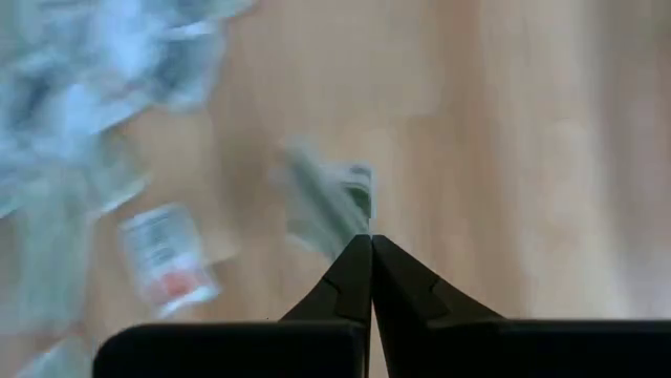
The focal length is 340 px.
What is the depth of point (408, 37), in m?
0.185
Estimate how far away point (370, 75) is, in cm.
18.6
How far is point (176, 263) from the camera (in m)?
0.190
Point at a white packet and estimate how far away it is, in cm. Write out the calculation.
Location: (175, 284)
Opposite edges: (147, 212), (184, 305)
Apparent span = sqrt((184 - 147)**2 + (305 - 212)**2) = 100 px
True span ~ 5.7 cm
Distance from the camera = focal length * true span / apparent span = 340 * 5.7 / 100 = 19.4 cm
